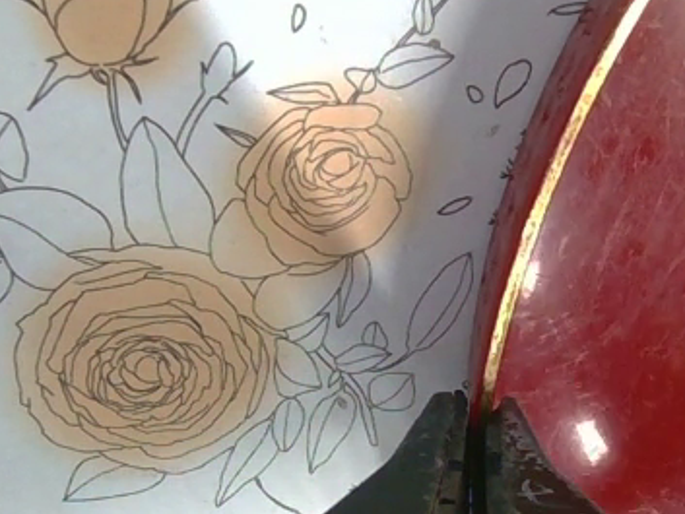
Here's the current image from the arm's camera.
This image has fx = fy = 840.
> I'd like the distance from the camera to the spot at (x=641, y=483). Give it in inches. A rough figure will do.
7 in
> I'd like the distance from the camera to the spot at (x=177, y=437). Give it in inches. A rough figure will do.
6 in
> I'd like the distance from the camera to the spot at (x=156, y=491). Give it in inches. A rough figure will do.
6 in
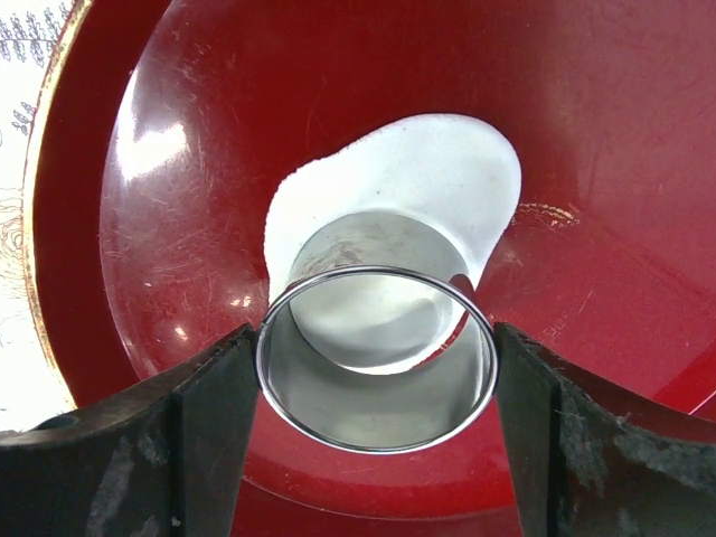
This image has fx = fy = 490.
> I'd like the distance from the camera to the spot at (x=250, y=450). Give it in inches. A rough figure will do.
8 in
> I'd like the distance from the camera to the spot at (x=677, y=444). Give it in inches. A rough figure will do.
2 in
> I'd like the distance from the camera to the spot at (x=649, y=493). Give it in inches. A rough figure will do.
2 in
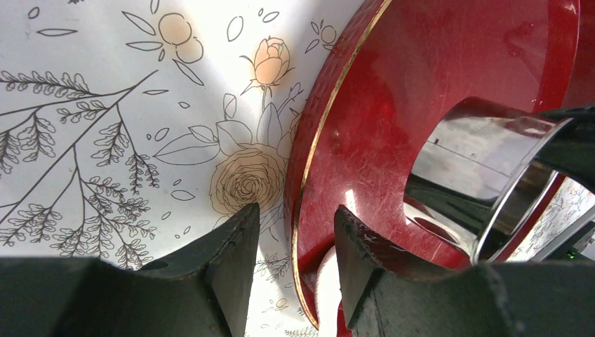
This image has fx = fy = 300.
> I'd like the distance from the camera to the spot at (x=214, y=188). Give it in inches. A rough figure will do.
5 in
> I'd like the distance from the camera to the spot at (x=389, y=27). Give it in inches. A rough figure will do.
6 in
> I'd like the distance from the camera to the spot at (x=109, y=82). Give it in inches. A rough figure will do.
4 in
